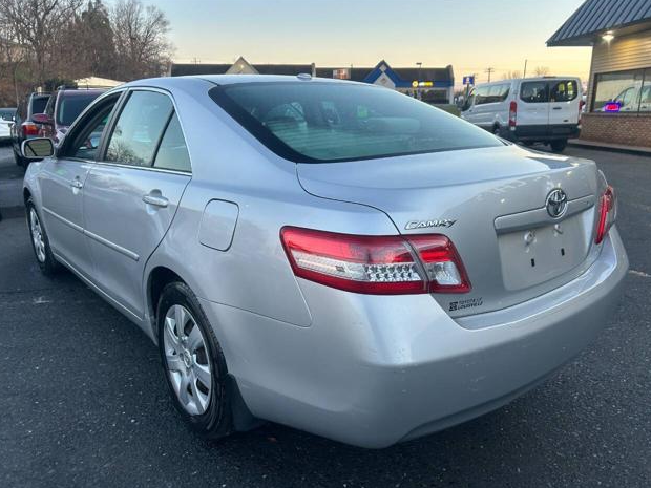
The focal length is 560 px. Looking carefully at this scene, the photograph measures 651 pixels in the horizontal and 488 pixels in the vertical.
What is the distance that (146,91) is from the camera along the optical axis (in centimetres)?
298

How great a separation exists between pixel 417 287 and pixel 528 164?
833mm

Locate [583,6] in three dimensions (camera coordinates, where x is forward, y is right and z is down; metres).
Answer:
(17.99, 8.33, -7.67)

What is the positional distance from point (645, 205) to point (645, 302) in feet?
14.5

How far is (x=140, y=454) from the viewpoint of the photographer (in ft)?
7.90

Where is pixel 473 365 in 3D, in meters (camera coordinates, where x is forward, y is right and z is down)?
(1.75, 0.47, 0.38)

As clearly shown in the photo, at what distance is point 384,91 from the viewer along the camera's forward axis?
10.7 feet

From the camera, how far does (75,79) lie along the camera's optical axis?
1556 inches

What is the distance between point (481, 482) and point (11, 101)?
46.3 metres

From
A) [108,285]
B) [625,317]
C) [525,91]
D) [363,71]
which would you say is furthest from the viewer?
[363,71]

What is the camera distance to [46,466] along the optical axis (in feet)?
7.67

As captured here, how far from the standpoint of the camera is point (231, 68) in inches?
612

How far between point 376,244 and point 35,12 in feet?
140

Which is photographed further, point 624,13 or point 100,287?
point 624,13

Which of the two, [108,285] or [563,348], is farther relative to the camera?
[108,285]

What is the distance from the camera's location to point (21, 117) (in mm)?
14500

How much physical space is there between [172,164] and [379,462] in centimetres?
161

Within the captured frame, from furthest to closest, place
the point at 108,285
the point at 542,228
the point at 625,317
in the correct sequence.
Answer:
the point at 625,317
the point at 108,285
the point at 542,228

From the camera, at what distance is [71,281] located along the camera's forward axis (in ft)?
15.6

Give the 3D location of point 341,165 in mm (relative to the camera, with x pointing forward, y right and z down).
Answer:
(2068, 61, -293)

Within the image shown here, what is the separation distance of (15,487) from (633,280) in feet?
14.7

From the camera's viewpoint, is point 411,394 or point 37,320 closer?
point 411,394

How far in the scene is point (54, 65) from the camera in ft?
129
